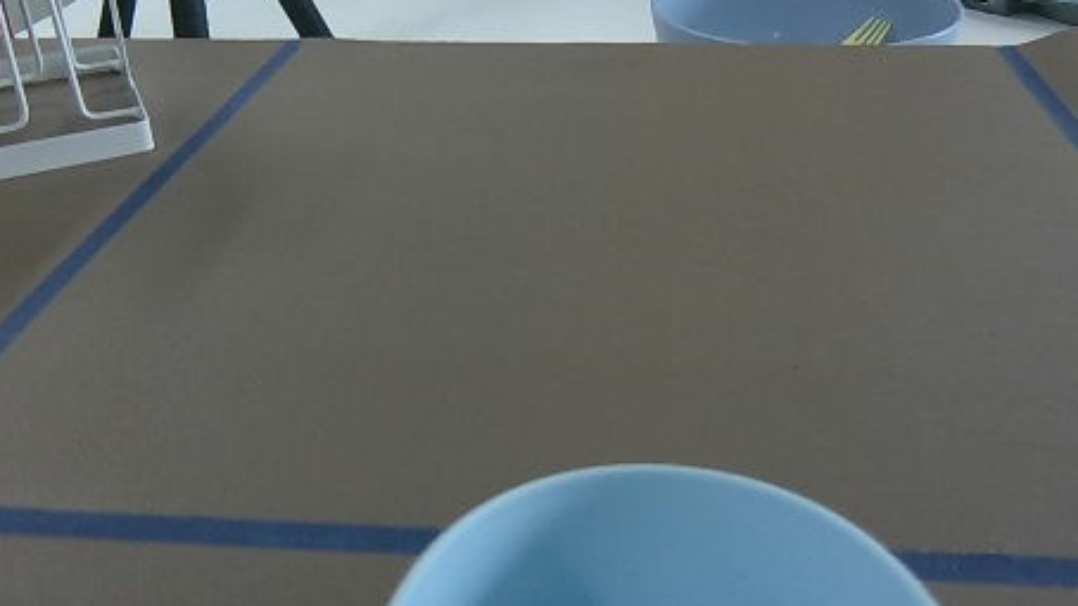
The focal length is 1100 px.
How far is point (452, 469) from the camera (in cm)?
30.2
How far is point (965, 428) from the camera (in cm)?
31.3
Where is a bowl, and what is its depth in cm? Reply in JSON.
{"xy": [810, 5], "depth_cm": 78.8}
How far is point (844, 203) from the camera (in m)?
0.44
